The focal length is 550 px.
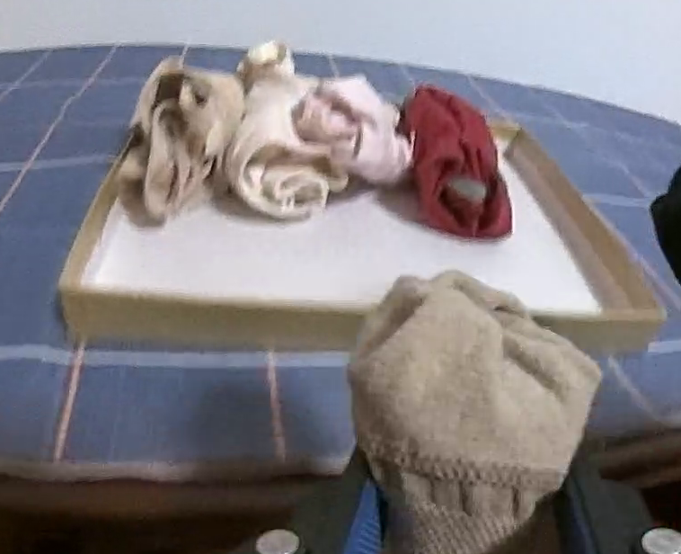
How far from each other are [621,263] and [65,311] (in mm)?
300

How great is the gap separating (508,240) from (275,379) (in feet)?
0.627

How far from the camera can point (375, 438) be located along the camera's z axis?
3.63 inches

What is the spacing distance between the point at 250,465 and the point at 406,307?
0.116 m

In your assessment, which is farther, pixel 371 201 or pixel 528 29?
pixel 528 29

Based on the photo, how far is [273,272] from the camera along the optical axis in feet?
0.940

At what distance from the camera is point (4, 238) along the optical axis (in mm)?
278

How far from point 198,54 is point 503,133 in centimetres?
35.9

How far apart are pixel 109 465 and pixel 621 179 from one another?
0.496 metres

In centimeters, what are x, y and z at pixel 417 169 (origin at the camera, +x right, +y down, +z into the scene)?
(4.6, -6.7, 33.4)

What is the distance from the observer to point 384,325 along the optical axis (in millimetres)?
109

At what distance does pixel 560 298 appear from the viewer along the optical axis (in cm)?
30.3

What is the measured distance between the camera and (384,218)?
1.127 feet

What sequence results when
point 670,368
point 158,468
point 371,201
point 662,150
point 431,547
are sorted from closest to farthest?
point 431,547 → point 158,468 → point 670,368 → point 371,201 → point 662,150

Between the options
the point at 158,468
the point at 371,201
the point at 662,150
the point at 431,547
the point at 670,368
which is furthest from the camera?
the point at 662,150

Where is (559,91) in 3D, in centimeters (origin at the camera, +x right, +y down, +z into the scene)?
(30.5, -27.3, 71.6)

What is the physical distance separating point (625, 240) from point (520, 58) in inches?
15.82

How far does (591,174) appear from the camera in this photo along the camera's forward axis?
0.476 meters

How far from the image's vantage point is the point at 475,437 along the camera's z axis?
3.36 inches

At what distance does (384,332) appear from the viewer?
0.353ft

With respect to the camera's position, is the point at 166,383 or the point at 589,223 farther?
the point at 589,223

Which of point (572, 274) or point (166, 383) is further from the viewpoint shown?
point (572, 274)

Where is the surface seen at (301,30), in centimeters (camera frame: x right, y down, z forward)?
(-6.0, -29.9, 62.8)
